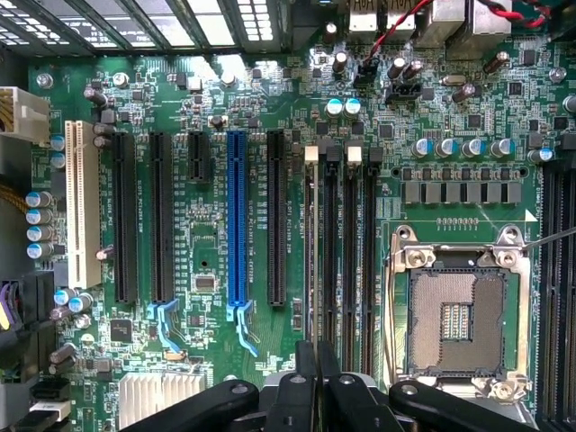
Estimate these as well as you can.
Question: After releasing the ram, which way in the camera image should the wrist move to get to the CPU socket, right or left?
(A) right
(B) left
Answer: A

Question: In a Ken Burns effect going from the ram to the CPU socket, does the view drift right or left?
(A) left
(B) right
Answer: B

